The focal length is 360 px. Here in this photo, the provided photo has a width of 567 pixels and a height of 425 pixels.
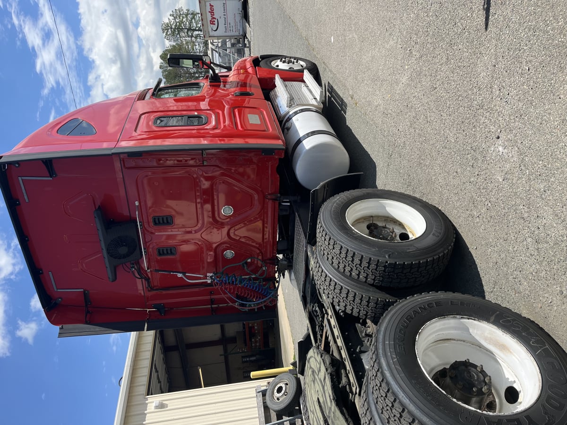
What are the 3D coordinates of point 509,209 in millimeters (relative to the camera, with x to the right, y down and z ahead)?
(1308, -18, 2084)

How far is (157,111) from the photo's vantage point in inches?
154

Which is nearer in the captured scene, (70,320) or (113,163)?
(113,163)

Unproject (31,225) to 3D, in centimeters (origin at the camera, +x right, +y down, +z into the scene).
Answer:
(-247, 13, 354)

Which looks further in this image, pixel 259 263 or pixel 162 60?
pixel 162 60

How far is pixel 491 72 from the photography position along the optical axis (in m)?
2.19

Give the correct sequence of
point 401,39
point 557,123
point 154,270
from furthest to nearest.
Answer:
point 154,270 > point 401,39 > point 557,123

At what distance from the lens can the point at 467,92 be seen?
2.40 metres

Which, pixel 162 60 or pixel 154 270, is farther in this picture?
pixel 162 60

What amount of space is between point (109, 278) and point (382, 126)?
3216 mm

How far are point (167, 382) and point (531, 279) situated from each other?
10.6m

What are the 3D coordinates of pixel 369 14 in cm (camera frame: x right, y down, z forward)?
(93, -213, 387)

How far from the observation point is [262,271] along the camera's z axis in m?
4.26

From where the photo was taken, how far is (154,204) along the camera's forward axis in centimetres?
359

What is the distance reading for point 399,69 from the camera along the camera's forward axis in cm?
331

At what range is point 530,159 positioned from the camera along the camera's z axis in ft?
6.33

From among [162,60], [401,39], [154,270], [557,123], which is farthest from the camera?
[162,60]

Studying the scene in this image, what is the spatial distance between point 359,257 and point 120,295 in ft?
9.94

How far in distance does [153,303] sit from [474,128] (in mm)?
3728

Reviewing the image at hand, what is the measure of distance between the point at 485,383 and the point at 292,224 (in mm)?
2470

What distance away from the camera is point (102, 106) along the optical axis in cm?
412

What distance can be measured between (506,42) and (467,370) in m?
1.84

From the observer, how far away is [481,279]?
2367 mm
